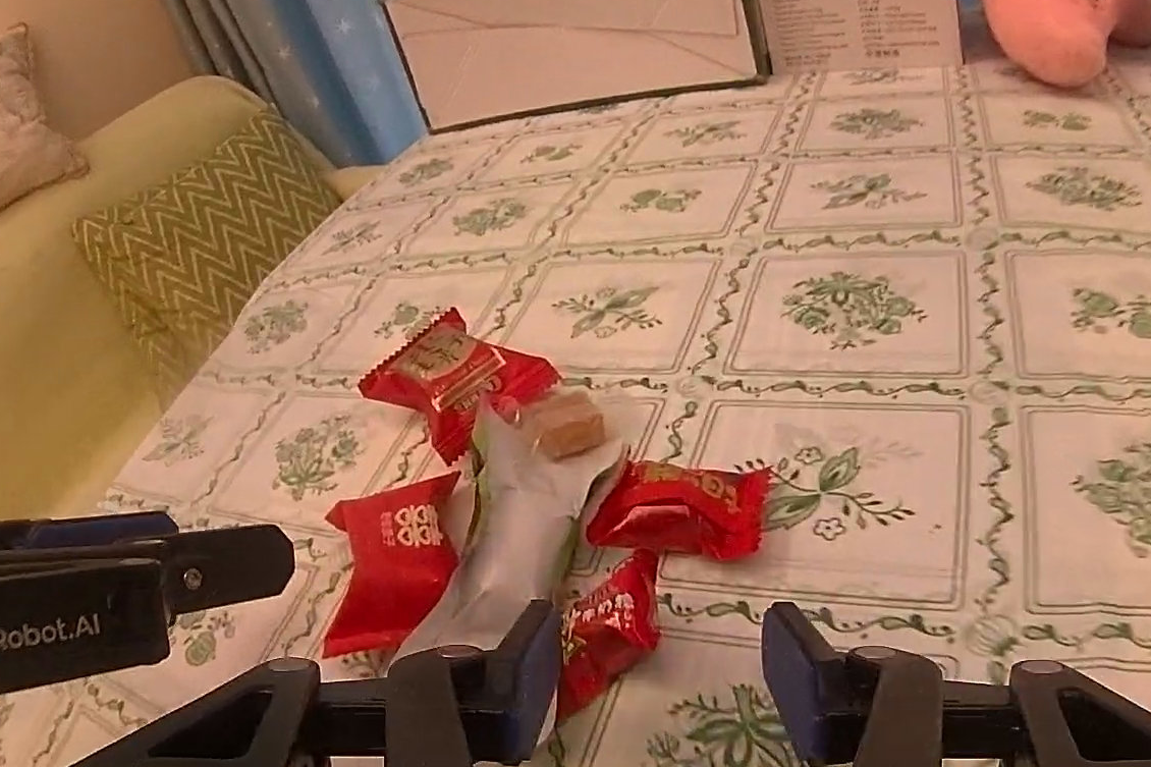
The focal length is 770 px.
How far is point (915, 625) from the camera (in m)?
0.18
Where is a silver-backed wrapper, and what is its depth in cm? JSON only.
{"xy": [517, 539], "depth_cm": 19.8}
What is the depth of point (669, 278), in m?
0.31
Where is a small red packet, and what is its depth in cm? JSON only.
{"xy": [609, 617], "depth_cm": 17.8}
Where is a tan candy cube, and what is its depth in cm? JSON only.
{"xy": [565, 431], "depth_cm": 24.2}
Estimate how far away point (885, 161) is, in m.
0.34
